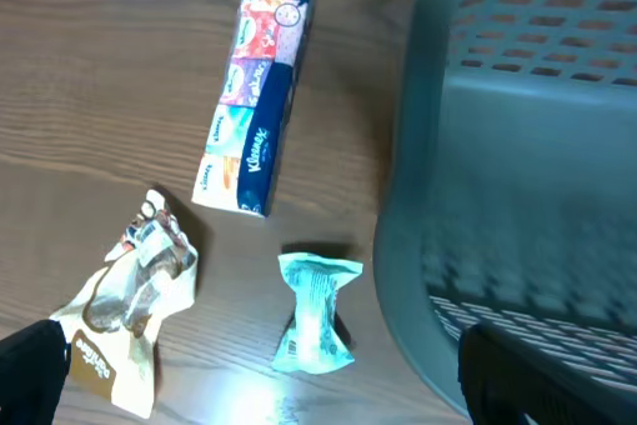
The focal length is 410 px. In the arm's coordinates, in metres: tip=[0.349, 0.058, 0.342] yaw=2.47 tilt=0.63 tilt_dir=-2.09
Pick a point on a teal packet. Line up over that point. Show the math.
Teal packet: at (315, 314)
Going straight down, the gripper lands at: (294, 286)
Error right in the image: about 0.020 m
Error up in the image: about -0.026 m
Image right, in the arm's axes = (cos(yaw), sin(yaw)) = (cos(2.47), sin(2.47)) = (-0.783, 0.622)
Image up, in the arm's axes = (-sin(yaw), cos(yaw)) = (-0.622, -0.783)
Move = error right * image right + error up * image up = 0.020 * (-0.783, 0.622) + (-0.026) * (-0.622, -0.783) = (0.001, 0.033) m
Goal = tip + move = (0.349, 0.058) + (0.001, 0.033) = (0.350, 0.091) m
Distance to move = sqrt(0.001^2 + 0.033^2) = 0.033 m
Lined up before the move (within 0.02 m)? 0.033 >= 0.02, so no
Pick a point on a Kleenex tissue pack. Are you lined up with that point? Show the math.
Kleenex tissue pack: at (257, 100)
Going straight down, the gripper lands at: (294, 286)
Error right in the image: about -0.036 m
Error up in the image: about 0.186 m
Image right, in the arm's axes = (cos(yaw), sin(yaw)) = (cos(2.47), sin(2.47)) = (-0.783, 0.622)
Image up, in the arm's axes = (-sin(yaw), cos(yaw)) = (-0.622, -0.783)
Move = error right * image right + error up * image up = -0.036 * (-0.783, 0.622) + 0.186 * (-0.622, -0.783) = (-0.088, -0.168) m
Goal = tip + move = (0.349, 0.058) + (-0.088, -0.168) = (0.261, -0.110) m
Distance to move = sqrt((-0.088)^2 + (-0.168)^2) = 0.190 m
Lined up (within 0.02 m)? 0.190 >= 0.02, so no
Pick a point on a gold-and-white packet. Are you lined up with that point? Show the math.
Gold-and-white packet: at (128, 306)
Going straight down, the gripper lands at: (294, 286)
Error right in the image: about -0.182 m
Error up in the image: about -0.027 m
Image right, in the arm's axes = (cos(yaw), sin(yaw)) = (cos(2.47), sin(2.47)) = (-0.783, 0.622)
Image up, in the arm's axes = (-sin(yaw), cos(yaw)) = (-0.622, -0.783)
Move = error right * image right + error up * image up = -0.182 * (-0.783, 0.622) + (-0.027) * (-0.622, -0.783) = (0.159, -0.092) m
Goal = tip + move = (0.349, 0.058) + (0.159, -0.092) = (0.508, -0.034) m
Distance to move = sqrt(0.159^2 + (-0.092)^2) = 0.184 m
Lined up (within 0.02 m)? 0.184 >= 0.02, so no
